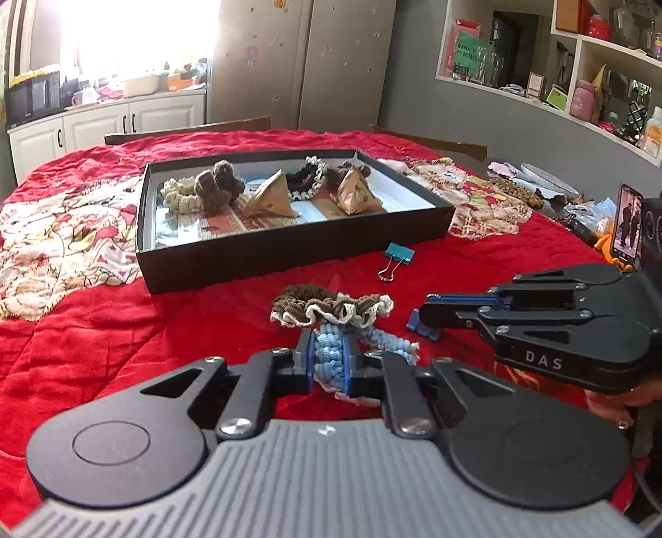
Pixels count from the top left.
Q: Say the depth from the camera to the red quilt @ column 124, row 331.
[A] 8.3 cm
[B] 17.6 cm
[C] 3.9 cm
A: [B] 17.6 cm
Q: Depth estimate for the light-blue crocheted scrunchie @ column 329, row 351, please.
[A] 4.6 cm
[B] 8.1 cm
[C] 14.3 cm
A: [C] 14.3 cm
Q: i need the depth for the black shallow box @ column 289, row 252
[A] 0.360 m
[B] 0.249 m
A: [B] 0.249 m
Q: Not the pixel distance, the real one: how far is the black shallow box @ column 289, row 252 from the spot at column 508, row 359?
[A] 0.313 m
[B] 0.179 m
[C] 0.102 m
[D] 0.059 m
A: [B] 0.179 m
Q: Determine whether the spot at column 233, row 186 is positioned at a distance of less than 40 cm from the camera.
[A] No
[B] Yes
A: [B] Yes
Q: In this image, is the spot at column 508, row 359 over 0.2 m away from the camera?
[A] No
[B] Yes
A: [A] No
